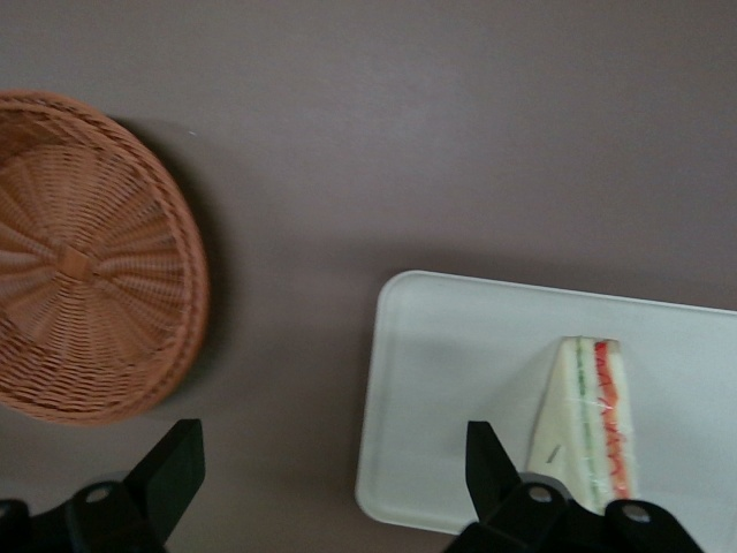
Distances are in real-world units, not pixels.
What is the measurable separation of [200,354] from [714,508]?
1.684 feet

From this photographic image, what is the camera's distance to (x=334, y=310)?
0.418 metres

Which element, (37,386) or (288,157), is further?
(37,386)

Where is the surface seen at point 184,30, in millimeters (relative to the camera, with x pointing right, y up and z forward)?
(-159, 214, 377)

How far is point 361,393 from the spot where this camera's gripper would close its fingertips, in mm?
277

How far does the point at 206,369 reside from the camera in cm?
44.7

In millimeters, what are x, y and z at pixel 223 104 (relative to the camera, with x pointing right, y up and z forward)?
(-128, 155, 387)

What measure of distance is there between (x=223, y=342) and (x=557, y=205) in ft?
1.091

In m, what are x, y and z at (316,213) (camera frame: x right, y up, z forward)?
(-0.050, 0.062, 0.400)

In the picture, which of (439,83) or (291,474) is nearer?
(439,83)

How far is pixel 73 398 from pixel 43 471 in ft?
0.499

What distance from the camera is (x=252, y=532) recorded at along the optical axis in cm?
48.8

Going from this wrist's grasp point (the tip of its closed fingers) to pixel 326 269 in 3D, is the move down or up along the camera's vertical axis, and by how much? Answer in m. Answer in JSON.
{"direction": "up", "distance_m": 0.065}

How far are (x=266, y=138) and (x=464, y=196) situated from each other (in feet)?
0.588

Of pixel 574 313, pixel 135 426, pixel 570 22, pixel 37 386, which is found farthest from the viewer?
pixel 135 426

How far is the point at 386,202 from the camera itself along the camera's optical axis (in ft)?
1.282

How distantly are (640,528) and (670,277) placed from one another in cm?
35.4

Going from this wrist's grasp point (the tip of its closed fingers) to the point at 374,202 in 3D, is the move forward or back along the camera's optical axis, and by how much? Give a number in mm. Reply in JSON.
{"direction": "forward", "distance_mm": 229}

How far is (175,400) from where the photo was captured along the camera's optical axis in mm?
460

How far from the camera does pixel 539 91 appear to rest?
0.357 m

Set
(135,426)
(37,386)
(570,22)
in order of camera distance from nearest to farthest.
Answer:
(570,22) → (37,386) → (135,426)

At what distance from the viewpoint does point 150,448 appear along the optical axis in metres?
0.478

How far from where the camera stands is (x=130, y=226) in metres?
0.404

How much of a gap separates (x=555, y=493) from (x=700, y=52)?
38.6 cm

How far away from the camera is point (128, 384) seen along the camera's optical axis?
1.392 ft

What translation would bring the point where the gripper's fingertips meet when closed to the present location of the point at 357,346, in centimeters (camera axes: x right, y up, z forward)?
(-0.1, -0.8, 26.1)

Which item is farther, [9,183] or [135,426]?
[135,426]
